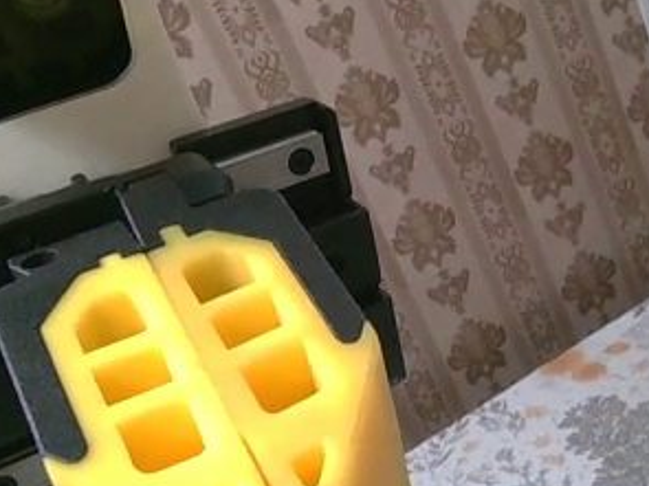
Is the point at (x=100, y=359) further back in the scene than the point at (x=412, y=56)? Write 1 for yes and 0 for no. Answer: 0
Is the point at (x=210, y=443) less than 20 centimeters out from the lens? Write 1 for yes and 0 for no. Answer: 1
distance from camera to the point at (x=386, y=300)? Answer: 19.5 centimeters
